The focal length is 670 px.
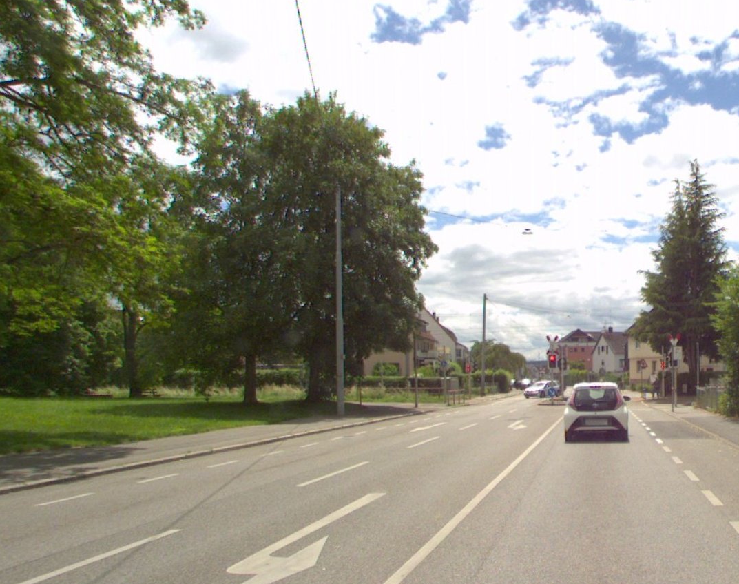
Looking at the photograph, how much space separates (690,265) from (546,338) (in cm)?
1569

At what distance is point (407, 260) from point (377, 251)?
263 inches

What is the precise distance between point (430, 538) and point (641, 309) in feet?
154

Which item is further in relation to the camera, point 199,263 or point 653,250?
point 653,250

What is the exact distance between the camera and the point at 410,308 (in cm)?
3565

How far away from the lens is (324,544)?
21.6ft

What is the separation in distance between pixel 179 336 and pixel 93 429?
33.8 feet

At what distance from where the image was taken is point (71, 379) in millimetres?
49066

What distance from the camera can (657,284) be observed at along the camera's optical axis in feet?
173

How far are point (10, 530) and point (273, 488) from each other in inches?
117

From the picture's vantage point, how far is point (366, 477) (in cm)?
1112

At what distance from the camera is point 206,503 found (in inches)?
385

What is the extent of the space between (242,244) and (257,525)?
25460mm

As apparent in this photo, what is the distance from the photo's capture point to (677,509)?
685cm

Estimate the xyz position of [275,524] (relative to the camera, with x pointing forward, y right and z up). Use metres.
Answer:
(7.72, -0.96, -2.51)

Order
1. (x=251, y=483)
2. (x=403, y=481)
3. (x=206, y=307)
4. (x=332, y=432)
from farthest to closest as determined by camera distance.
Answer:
(x=206, y=307) → (x=332, y=432) → (x=251, y=483) → (x=403, y=481)

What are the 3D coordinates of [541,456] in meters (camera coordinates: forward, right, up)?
(12.54, 3.29, -3.14)

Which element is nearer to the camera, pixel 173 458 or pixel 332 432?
pixel 173 458

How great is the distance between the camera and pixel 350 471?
12.0 meters

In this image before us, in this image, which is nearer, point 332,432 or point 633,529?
point 633,529

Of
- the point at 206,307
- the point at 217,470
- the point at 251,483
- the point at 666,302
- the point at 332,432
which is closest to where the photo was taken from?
the point at 251,483

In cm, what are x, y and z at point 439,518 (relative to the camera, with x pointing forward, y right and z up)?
(728, 75, -245)

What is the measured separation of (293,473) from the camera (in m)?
12.2
